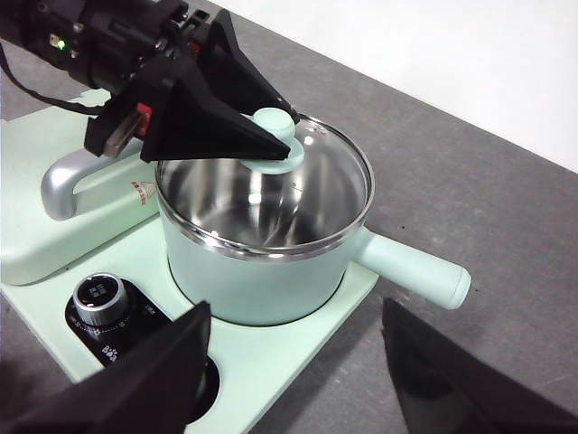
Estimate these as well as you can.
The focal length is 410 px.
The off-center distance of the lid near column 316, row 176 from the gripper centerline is 1.6 centimetres right.
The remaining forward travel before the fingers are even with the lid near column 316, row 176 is 20.9 centimetres.
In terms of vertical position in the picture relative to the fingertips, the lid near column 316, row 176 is further up.
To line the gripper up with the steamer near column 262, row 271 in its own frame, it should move 2.2 centimetres left and 5.3 centimetres down.
